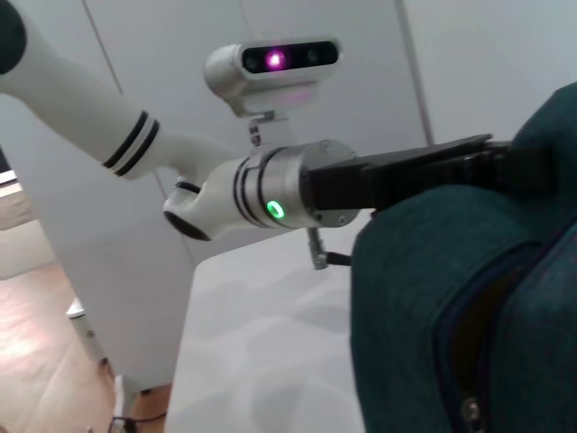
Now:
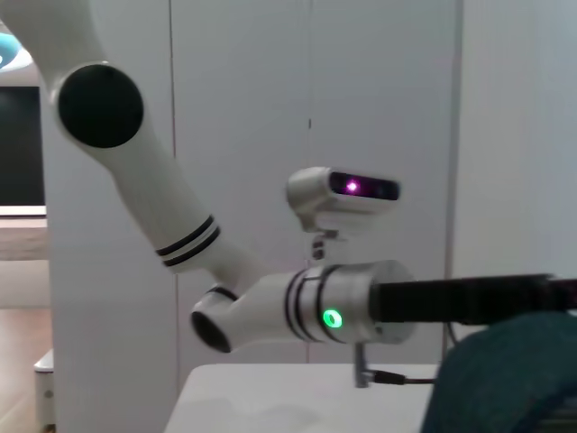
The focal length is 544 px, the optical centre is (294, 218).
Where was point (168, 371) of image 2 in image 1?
[188, 279]
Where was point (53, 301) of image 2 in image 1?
[57, 251]
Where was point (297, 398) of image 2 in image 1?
[298, 260]
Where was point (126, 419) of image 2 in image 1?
[167, 331]
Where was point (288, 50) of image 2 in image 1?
out of view
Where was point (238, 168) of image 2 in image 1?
[183, 64]
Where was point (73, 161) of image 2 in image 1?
[18, 111]
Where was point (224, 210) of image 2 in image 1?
[185, 112]
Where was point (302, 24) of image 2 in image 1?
out of view
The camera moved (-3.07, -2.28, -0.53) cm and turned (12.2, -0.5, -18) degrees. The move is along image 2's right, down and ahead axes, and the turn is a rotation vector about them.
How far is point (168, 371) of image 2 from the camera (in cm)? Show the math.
In image 1: (188, 279)
Lens distortion: small
With the camera's turn undone = (188, 279) rotated by (-12.2, 0.5, 18) degrees = (156, 361)
Shift in x = 156 - 168 = -12 px
Pixels from centre = 156 - 294 = -138 px
Depth = (focal length * move right - pixels from centre * move ahead) / shift = (544 * (-3.07) - (-138) * (-0.53)) / (-12) = (-1670.08 - 73.14) / (-12) = -1743.22 / (-12) = 145.3 cm
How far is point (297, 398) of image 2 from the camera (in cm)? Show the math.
In image 1: (298, 260)
Lens distortion: small
With the camera's turn undone = (298, 260) rotated by (-12.2, 0.5, 18) degrees = (271, 378)
Shift in x = 271 - 297 = -26 px
Pixels from centre = 271 - 294 = -23 px
Depth = (focal length * move right - pixels from centre * move ahead) / shift = (544 * (-3.07) - (-23) * (-0.53)) / (-26) = (-1670.08 - 12.19) / (-26) = -1682.27 / (-26) = 64.7 cm
